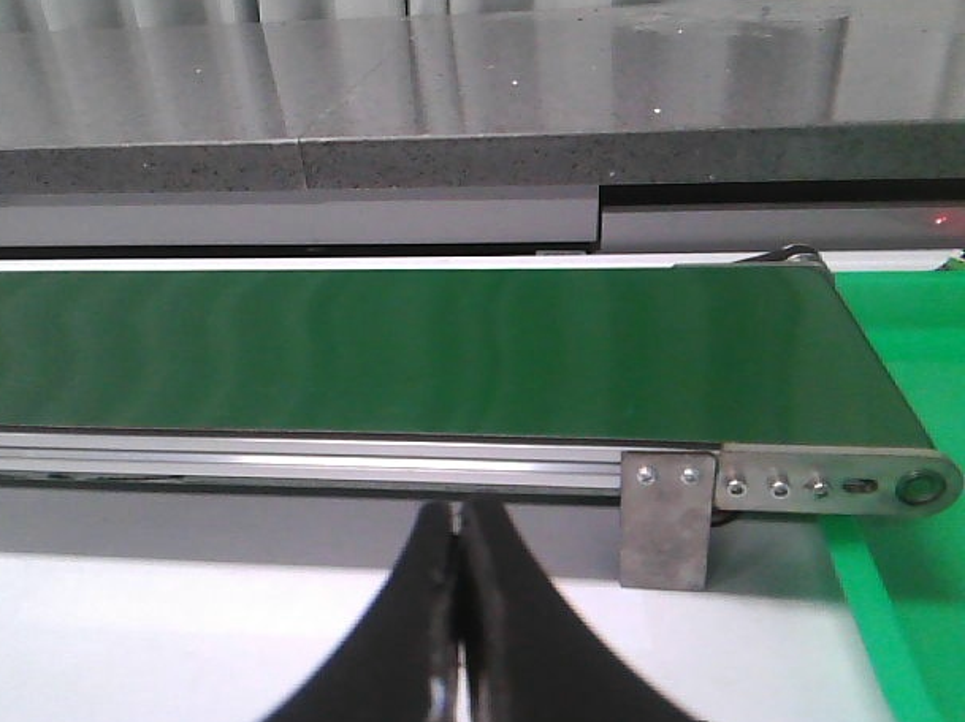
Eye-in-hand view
Gripper-view vertical move to the bright green tray seen at column 899, row 569 = Down
the bright green tray seen at column 899, row 569 left-right offset = Right 17.6 centimeters
tool tip to the bright green tray seen at column 899, row 569 along axis = 16.1 centimeters
